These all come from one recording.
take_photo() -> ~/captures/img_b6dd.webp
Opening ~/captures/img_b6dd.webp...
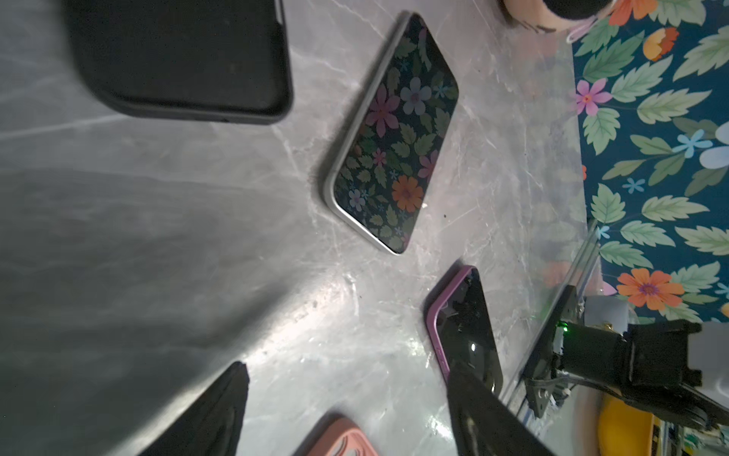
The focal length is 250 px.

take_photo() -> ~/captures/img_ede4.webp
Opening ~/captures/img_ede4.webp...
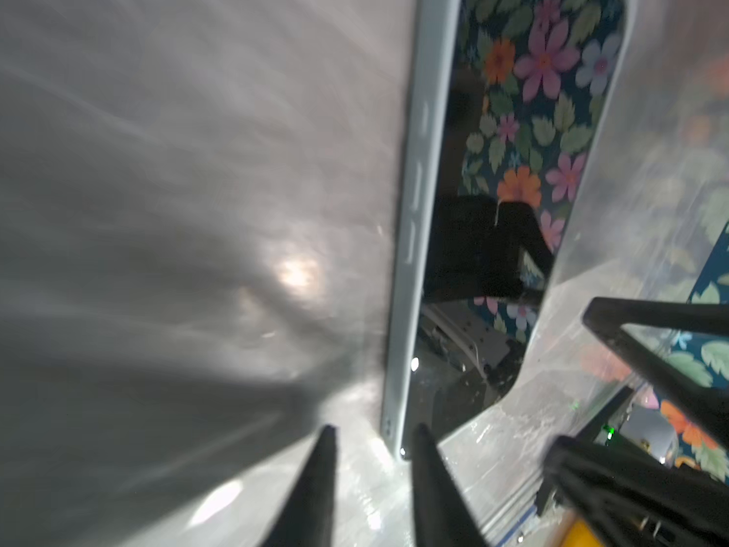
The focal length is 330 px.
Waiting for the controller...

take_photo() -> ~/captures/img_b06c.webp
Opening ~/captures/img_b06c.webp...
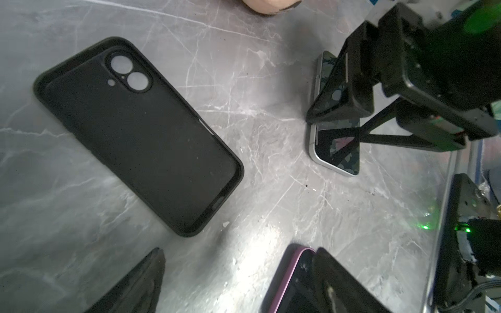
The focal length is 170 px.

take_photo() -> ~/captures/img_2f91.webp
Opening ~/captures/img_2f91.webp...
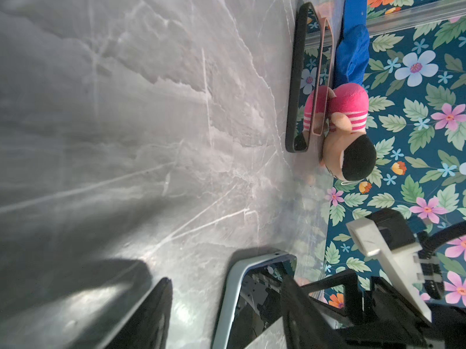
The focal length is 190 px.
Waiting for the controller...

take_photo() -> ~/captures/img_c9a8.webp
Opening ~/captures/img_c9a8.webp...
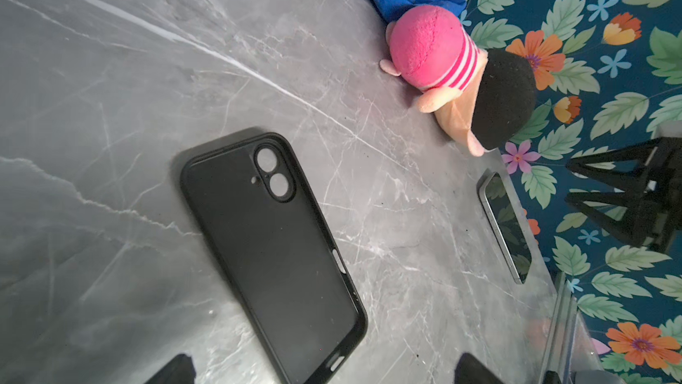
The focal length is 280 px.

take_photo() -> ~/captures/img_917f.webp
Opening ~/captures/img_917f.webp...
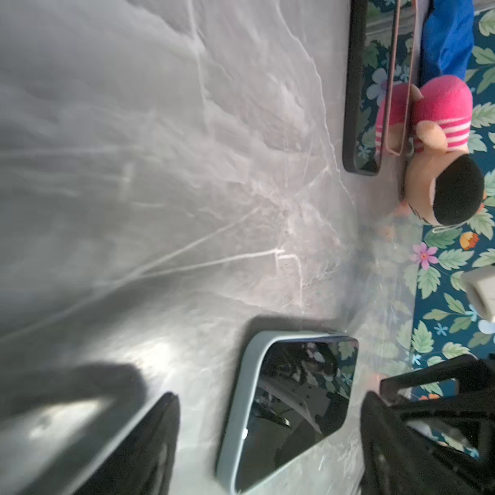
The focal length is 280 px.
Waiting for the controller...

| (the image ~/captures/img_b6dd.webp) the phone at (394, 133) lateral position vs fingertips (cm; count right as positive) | +3.0 |
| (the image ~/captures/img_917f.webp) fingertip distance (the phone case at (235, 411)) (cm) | 4.8 |
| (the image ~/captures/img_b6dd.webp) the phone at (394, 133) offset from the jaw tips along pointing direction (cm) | 11.2 |
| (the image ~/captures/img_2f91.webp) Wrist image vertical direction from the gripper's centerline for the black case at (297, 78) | up |
